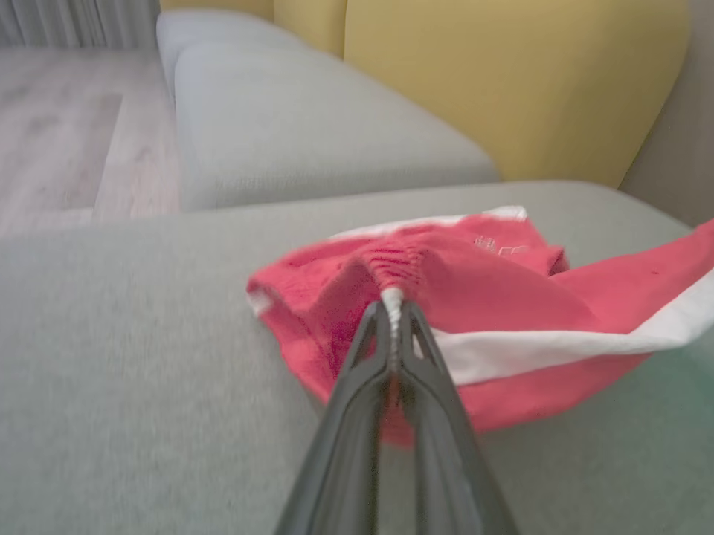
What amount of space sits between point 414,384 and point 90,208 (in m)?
1.244

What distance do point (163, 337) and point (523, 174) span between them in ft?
2.347

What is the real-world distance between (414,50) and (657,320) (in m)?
1.056

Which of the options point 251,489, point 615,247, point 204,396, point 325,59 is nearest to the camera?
point 251,489

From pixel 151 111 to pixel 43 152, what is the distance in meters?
0.545

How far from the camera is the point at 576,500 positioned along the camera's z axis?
0.564 feet

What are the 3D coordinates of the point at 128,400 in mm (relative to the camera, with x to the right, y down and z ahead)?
(-120, 71, 197)

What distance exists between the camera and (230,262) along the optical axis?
11.72 inches

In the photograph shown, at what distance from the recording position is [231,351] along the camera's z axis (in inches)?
8.86

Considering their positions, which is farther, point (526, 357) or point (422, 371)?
point (526, 357)

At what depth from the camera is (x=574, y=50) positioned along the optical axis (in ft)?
1.944

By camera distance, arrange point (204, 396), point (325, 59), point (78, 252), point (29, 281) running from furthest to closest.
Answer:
1. point (325, 59)
2. point (78, 252)
3. point (29, 281)
4. point (204, 396)

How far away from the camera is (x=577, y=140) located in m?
0.663

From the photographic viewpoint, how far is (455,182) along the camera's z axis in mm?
653

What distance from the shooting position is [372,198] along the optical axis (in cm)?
42.7

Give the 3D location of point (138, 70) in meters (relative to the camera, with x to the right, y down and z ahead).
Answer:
(-1.313, -1.189, 2.324)

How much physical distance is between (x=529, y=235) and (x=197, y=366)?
28.9cm

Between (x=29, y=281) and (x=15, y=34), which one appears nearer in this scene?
(x=29, y=281)

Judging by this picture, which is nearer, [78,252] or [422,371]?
[422,371]

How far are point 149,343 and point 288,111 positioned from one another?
57.2cm

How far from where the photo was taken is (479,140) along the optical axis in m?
0.811

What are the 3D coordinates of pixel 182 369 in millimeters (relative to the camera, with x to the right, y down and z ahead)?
(-99, 59, 214)

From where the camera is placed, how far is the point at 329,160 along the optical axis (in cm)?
58.5
